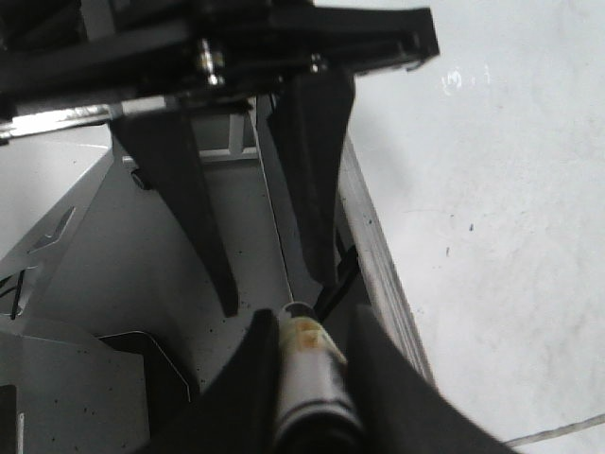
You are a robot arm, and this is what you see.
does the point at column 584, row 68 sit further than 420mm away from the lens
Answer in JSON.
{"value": false}
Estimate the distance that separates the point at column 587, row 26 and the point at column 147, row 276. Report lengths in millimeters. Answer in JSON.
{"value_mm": 1207}
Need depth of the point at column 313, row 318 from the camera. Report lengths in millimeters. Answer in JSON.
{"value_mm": 105}
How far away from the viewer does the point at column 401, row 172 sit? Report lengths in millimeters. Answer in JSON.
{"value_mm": 309}
